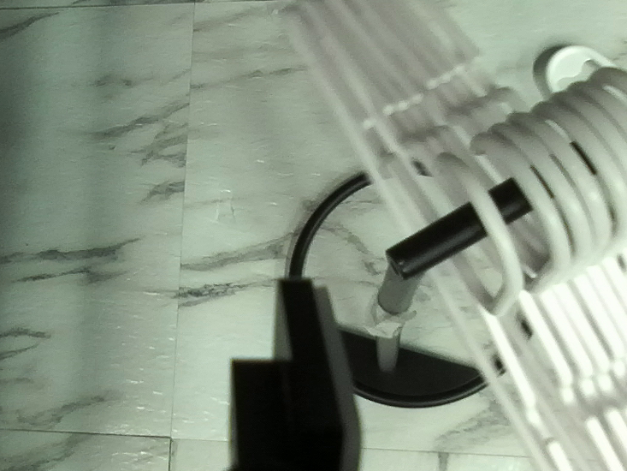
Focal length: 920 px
What's the depth of the spot at (539, 28) in this frame? A rough figure will do. Answer: 0.65 m
Distance of the spot at (31, 13) from camera < 1 m? True or false? Answer: true
Can you measure the spot at (327, 226) to the spot at (455, 450)? A rough figure will do. Answer: 0.17 m
Please determine whether the spot at (455, 450) is closer to the camera than the spot at (491, 157). True or false? Answer: false
What's the depth to the spot at (305, 145)? A rough figure will do. Answer: 0.65 m
How far off is the spot at (327, 226) from whoever took this picture? A rough figure will do. Answer: 0.63 m
Measure how far the spot at (31, 13) and the spot at (491, 157) are from each other. A rough figure will do. Answer: 0.50 m
